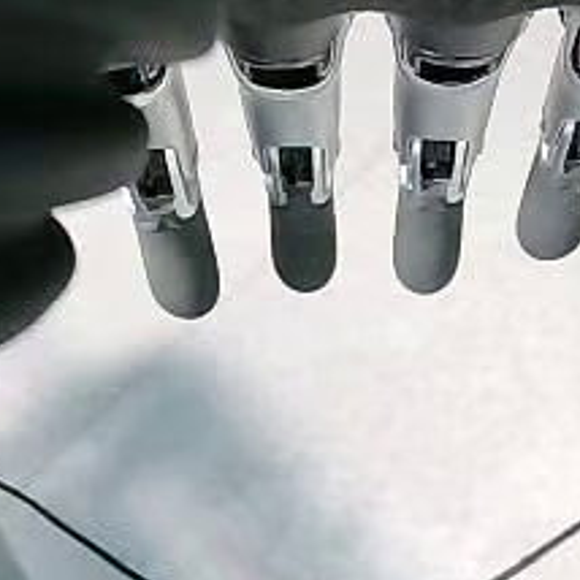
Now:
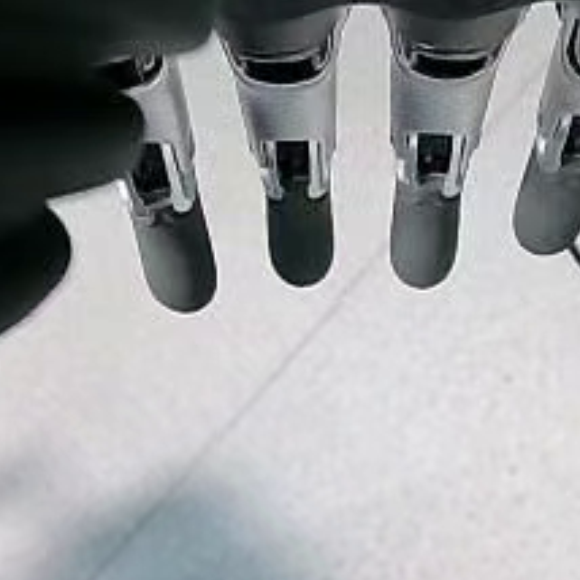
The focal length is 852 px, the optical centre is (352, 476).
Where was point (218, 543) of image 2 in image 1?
[203, 407]
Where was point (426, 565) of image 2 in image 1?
[397, 445]
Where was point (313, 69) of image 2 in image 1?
on the gripper
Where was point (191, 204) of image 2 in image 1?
on the gripper
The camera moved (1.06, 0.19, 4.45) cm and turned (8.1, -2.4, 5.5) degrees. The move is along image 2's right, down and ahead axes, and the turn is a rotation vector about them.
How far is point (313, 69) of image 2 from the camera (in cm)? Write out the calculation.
In image 1: it moves with the camera, so can't triangulate
Estimated depth ≈ 13.1 cm
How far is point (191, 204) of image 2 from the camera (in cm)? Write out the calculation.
In image 1: it moves with the camera, so can't triangulate
Estimated depth ≈ 15.4 cm
